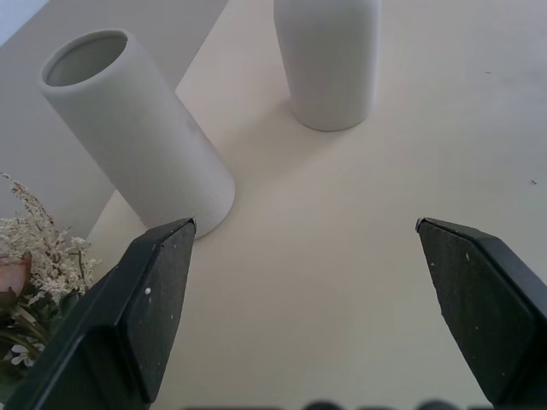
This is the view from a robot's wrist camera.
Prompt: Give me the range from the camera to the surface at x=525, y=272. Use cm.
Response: 6.7 cm, roughly.

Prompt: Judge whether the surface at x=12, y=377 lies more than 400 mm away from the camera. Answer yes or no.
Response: No

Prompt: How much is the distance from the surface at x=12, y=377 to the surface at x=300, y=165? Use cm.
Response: It's about 24.5 cm.

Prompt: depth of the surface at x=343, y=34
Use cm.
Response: About 22.7 cm.

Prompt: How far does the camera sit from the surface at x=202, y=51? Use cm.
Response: It's roughly 41.6 cm from the lens.

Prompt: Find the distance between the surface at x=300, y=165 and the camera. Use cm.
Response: Somewhere near 28.7 cm.

